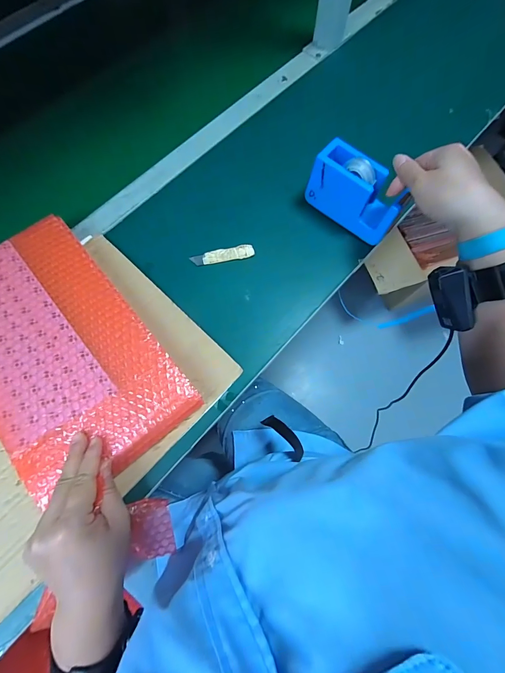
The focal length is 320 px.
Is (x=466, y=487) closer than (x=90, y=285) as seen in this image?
Yes

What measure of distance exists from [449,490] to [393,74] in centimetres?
73.6

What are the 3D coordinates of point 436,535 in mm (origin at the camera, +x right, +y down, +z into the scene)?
(113, 123, 195)

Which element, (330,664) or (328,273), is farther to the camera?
(328,273)

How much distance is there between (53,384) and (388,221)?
447 millimetres

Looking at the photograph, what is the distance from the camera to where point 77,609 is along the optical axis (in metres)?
0.275

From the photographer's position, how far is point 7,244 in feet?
1.341

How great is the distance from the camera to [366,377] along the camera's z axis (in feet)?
3.832

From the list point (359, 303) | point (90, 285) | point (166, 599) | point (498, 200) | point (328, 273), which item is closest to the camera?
point (166, 599)

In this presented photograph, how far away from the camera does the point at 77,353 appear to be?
36.5 cm

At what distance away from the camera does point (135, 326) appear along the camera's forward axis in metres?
0.378

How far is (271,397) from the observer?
0.627 m

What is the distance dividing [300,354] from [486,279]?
89.4cm

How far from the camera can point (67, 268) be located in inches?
15.61

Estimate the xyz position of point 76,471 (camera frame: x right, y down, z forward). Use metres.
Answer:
(-0.170, 0.131, 0.307)

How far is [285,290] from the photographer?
17.39 inches

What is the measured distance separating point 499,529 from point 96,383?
36.7cm

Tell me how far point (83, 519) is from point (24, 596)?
0.147 meters

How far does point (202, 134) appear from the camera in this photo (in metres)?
0.522

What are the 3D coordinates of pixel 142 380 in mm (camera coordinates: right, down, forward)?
(-123, 49, 355)

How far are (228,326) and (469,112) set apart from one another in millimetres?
559

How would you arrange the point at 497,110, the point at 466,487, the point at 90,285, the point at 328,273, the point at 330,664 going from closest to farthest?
1. the point at 330,664
2. the point at 466,487
3. the point at 90,285
4. the point at 328,273
5. the point at 497,110

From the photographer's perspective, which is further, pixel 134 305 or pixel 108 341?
pixel 134 305
